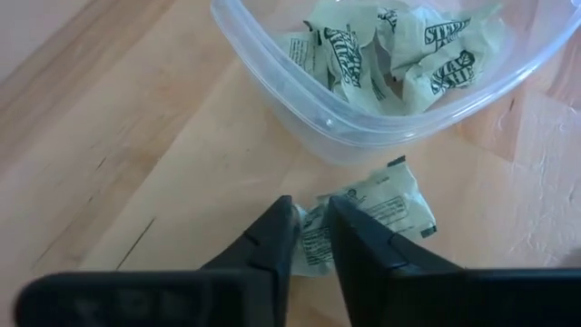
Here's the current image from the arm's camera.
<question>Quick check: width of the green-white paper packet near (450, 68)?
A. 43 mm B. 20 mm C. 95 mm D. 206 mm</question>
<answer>B</answer>
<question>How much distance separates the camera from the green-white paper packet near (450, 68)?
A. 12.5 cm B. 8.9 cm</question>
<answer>A</answer>
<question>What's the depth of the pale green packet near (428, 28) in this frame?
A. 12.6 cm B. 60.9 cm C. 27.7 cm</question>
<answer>A</answer>
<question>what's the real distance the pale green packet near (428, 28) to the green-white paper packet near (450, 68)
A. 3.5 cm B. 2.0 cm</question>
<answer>B</answer>
